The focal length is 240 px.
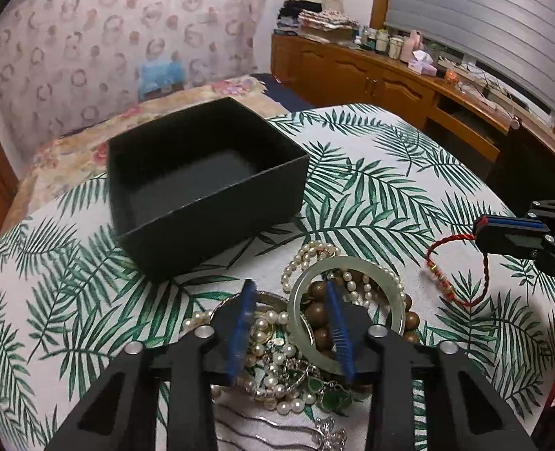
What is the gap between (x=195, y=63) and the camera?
1537 millimetres

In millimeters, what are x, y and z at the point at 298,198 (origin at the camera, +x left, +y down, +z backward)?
(-15, -20, -179)

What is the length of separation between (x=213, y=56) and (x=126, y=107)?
2.630 ft

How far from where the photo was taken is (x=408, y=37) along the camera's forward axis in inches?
43.99

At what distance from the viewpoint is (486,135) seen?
2.424 feet

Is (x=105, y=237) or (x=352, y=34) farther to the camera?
(x=352, y=34)

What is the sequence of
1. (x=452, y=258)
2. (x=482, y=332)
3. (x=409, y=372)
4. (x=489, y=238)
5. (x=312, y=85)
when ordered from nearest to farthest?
(x=409, y=372), (x=489, y=238), (x=482, y=332), (x=452, y=258), (x=312, y=85)

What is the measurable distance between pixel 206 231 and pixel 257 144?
99mm

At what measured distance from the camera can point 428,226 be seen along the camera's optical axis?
0.194 metres

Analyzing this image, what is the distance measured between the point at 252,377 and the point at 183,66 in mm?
2070

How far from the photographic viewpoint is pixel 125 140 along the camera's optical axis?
176mm

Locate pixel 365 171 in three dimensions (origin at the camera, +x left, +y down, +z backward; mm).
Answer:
(-92, -57, -238)

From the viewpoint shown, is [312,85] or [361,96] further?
[312,85]

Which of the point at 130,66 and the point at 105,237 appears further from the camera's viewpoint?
the point at 130,66

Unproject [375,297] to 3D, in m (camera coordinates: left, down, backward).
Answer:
(-0.067, 0.050, -0.151)

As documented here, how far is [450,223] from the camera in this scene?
0.197m

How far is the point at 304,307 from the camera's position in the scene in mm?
136

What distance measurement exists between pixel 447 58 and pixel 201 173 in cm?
174.0

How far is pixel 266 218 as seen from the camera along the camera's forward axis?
0.173m

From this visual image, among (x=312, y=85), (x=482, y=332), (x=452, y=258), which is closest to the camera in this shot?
(x=482, y=332)

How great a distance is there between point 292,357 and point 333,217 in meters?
0.116

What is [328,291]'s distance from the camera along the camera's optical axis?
0.105 m

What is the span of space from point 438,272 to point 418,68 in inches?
50.80
